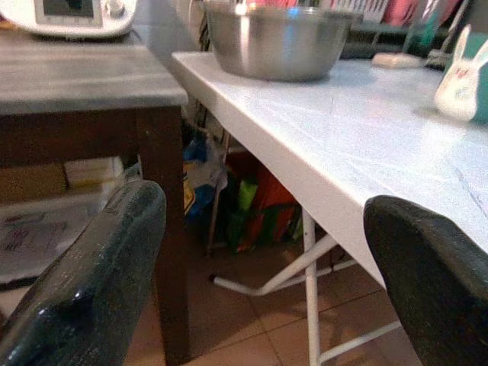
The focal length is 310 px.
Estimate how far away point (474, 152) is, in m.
0.298
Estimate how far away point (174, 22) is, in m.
0.960
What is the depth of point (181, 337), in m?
0.736
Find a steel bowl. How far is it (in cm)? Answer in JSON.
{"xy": [260, 41], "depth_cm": 45.1}
